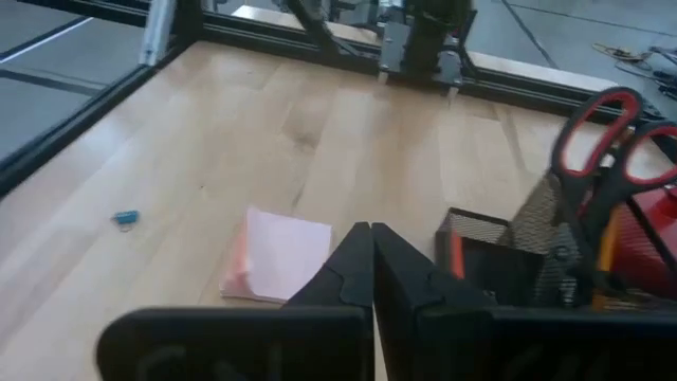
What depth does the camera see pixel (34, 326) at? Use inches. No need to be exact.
8 in

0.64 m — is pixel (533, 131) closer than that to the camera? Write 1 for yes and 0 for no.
1

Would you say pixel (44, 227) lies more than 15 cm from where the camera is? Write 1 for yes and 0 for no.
1

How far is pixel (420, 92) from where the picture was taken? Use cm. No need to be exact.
51 cm

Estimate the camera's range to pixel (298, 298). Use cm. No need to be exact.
6 cm

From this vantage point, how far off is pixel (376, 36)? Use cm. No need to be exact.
62 cm

